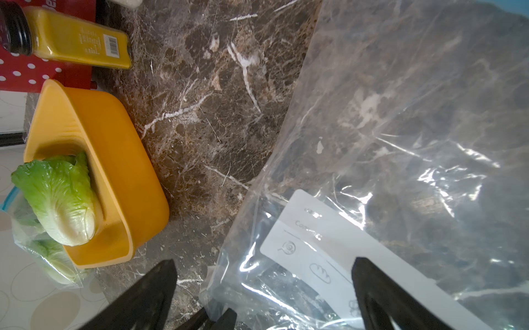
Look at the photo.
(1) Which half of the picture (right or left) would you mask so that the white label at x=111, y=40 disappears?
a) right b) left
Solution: b
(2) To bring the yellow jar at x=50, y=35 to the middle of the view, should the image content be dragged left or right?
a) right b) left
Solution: a
